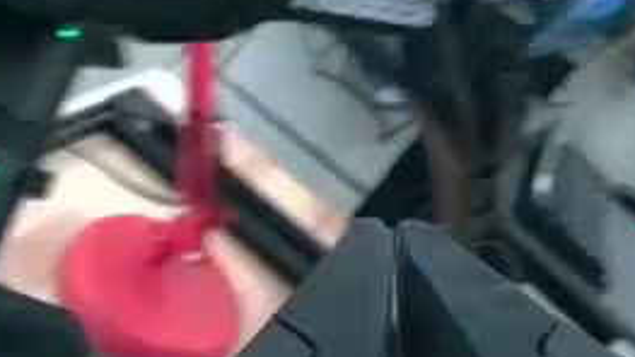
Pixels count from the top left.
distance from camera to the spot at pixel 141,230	64.2cm
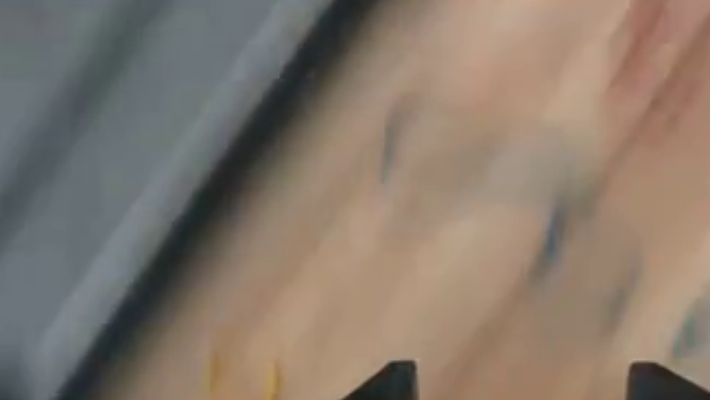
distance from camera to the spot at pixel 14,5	45.7cm
